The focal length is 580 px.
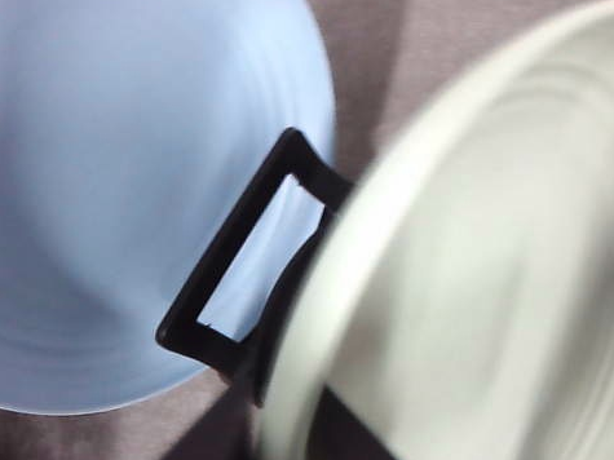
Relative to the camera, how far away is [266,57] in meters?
0.249

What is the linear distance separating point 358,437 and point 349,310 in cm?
2.0

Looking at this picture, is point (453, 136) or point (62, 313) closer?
point (453, 136)

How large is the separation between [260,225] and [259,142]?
0.135ft

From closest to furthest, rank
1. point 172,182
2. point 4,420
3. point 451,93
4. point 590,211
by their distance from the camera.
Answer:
1. point 451,93
2. point 590,211
3. point 172,182
4. point 4,420

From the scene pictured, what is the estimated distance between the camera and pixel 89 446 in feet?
0.974

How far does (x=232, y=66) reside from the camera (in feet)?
0.814

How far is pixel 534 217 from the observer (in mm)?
170

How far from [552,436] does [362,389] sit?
0.295 ft

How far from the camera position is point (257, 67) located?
25.1cm

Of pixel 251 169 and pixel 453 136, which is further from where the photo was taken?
pixel 251 169

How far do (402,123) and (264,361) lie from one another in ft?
0.466

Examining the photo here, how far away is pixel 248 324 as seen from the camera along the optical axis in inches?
10.60

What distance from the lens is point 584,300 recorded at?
0.190 metres

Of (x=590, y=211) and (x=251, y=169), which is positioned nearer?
(x=590, y=211)

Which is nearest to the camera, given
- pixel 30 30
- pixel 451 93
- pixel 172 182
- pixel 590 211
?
pixel 451 93

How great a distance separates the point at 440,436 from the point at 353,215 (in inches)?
3.69

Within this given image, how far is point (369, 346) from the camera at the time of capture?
0.141 meters

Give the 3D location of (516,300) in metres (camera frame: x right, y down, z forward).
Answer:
(0.061, 0.021, 0.174)

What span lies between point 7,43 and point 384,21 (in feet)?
0.675

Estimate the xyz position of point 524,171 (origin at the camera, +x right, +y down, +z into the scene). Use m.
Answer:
(0.058, -0.016, 0.162)

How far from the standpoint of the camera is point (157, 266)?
10.20 inches

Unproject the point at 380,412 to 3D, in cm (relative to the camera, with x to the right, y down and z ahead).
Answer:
(1.9, 4.6, 14.8)
